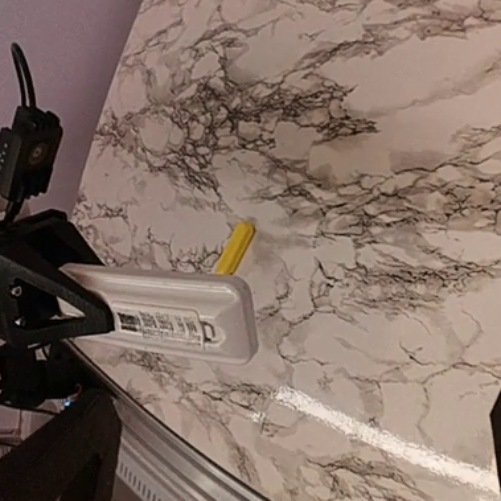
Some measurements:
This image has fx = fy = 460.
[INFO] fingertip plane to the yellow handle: 33.9cm
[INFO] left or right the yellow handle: left
